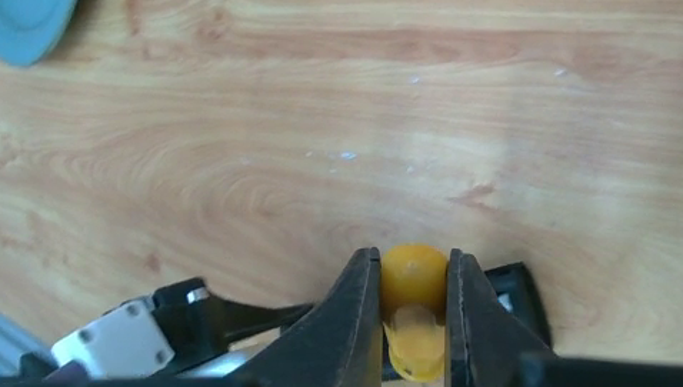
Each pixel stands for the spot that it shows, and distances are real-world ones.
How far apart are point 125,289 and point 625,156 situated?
14.73 inches

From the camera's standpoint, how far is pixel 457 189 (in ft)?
0.867

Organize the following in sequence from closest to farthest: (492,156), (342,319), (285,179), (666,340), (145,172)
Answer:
(342,319)
(666,340)
(492,156)
(285,179)
(145,172)

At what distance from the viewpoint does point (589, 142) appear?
0.729ft

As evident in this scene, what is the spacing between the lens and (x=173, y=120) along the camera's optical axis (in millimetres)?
404

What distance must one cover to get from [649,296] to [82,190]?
422 millimetres

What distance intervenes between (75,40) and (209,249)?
208 millimetres

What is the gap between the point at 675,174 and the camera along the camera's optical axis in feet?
0.664

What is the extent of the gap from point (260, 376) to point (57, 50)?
0.489 meters

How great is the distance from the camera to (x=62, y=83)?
0.501 metres

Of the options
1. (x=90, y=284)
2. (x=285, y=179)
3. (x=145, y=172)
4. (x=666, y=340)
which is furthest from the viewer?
(x=90, y=284)

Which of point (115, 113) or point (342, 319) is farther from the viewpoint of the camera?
point (115, 113)

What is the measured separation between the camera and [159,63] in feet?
1.341

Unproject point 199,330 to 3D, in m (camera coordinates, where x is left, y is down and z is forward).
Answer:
(0.049, 0.048, 0.221)

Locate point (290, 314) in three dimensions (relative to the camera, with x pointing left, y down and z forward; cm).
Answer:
(2.3, 5.8, 29.8)

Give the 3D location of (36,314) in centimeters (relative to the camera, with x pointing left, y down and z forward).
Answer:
(27.1, 10.9, 58.1)

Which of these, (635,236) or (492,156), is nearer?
(635,236)

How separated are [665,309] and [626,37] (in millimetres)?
99

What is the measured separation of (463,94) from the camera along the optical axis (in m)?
0.258

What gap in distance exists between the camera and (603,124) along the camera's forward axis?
218 mm

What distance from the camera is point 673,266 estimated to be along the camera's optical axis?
206mm

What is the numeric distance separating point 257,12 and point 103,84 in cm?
17.3

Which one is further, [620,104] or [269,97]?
[269,97]
